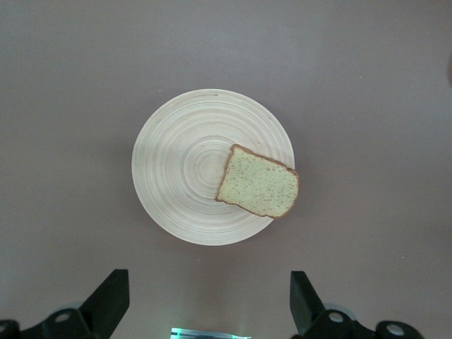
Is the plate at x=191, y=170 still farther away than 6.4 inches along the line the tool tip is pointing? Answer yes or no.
Yes

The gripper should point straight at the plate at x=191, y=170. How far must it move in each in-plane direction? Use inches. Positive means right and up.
[-2.5, 1.3]

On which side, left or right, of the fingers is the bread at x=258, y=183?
right

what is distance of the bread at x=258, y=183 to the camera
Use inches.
20.1

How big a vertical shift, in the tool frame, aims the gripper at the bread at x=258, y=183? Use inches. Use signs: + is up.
0.4

